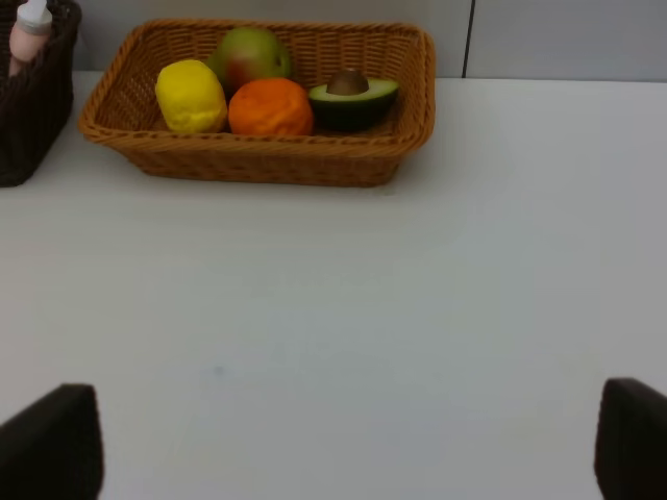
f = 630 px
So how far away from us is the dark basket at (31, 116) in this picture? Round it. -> 55 centimeters
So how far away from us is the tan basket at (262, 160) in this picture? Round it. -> 53 centimeters
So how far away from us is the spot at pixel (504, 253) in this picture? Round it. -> 50 centimeters
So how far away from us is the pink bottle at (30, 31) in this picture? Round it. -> 55 centimeters
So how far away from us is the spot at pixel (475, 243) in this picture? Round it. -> 51 centimeters
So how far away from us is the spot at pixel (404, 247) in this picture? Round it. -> 51 centimeters
